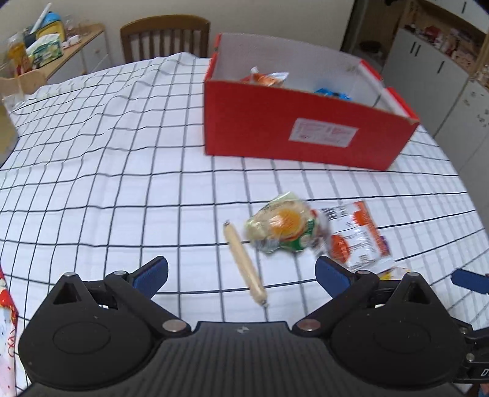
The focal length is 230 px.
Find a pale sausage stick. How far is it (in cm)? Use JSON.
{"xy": [244, 264], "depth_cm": 20.5}
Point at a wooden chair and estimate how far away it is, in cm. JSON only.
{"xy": [165, 36], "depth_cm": 84.4}
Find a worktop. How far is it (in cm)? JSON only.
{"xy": [107, 159], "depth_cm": 26.5}
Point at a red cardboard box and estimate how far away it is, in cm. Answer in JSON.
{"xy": [305, 128], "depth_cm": 24.4}
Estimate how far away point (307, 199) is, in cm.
26.3
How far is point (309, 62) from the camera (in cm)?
35.3
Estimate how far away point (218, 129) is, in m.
0.247
